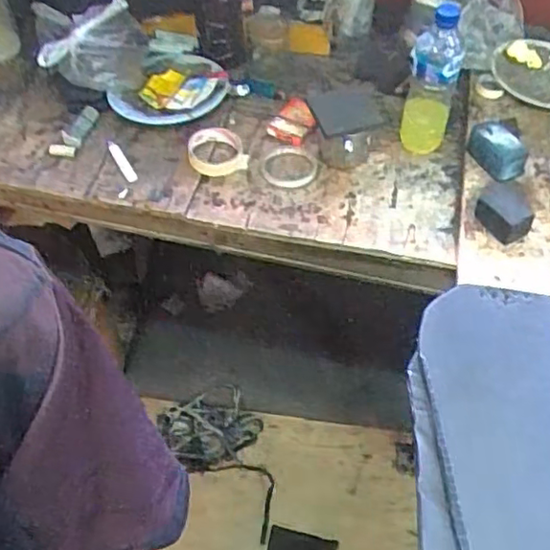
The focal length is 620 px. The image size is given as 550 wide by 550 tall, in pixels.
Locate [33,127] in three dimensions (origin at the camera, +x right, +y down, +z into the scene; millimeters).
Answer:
(-389, -236, 997)

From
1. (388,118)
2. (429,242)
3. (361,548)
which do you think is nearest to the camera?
(429,242)

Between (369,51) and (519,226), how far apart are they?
447 mm

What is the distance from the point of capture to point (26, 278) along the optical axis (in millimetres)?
247

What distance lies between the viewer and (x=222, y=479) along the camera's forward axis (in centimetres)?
149.7

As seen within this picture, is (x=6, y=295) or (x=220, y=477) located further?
(x=220, y=477)

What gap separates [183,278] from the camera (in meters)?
1.700

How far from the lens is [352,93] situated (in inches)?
40.85

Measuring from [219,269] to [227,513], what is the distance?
1.980 ft

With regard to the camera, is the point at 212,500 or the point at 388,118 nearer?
the point at 388,118

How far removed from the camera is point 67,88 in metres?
1.018

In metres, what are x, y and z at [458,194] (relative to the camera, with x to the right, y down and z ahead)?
(0.269, -0.117, 0.907)

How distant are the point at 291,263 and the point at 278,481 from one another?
758 mm

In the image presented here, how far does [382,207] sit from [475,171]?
0.149 m

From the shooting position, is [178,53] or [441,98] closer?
[441,98]

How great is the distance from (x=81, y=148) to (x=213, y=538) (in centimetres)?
94.0

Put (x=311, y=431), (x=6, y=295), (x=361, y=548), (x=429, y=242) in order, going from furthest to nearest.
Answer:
(x=311, y=431) > (x=361, y=548) > (x=429, y=242) > (x=6, y=295)

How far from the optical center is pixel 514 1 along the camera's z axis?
42.70 inches

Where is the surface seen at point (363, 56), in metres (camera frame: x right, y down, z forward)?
(0.157, -0.387, 1.093)

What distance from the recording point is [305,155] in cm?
95.6

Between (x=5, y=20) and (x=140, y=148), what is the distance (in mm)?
358

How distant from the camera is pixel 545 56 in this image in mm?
1053

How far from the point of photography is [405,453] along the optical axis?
1.552 m
